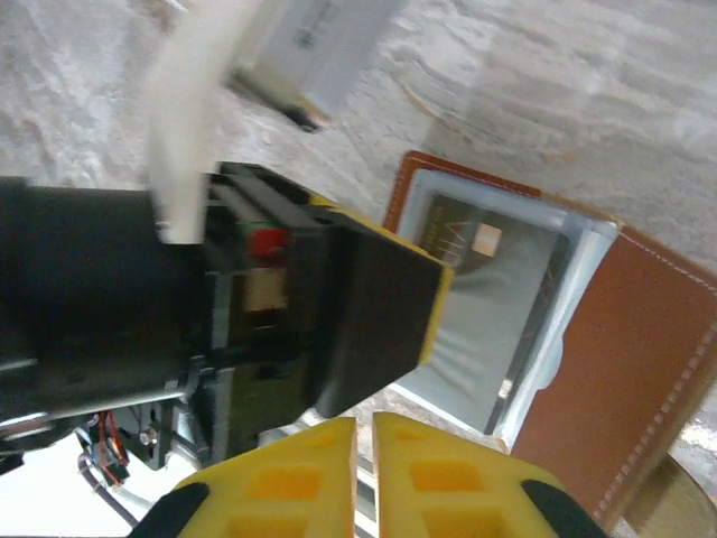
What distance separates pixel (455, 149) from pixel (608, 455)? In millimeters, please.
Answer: 127
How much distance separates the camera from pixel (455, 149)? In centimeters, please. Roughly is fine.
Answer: 18
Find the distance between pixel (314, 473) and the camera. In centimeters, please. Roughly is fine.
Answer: 7
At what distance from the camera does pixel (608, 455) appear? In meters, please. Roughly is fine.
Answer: 0.15
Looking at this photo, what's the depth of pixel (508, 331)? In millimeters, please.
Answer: 168
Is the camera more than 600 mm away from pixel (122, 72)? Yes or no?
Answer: No
